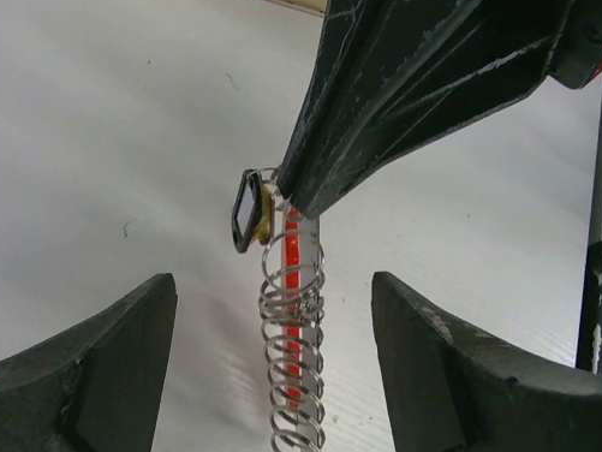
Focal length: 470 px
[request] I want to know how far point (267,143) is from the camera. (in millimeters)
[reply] 320
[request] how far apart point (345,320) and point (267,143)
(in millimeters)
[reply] 128
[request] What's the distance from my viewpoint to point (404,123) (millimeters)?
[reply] 135
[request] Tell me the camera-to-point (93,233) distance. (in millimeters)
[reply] 256
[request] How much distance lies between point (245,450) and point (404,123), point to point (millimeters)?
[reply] 187
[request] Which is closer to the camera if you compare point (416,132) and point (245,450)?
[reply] point (416,132)
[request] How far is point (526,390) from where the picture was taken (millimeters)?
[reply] 62
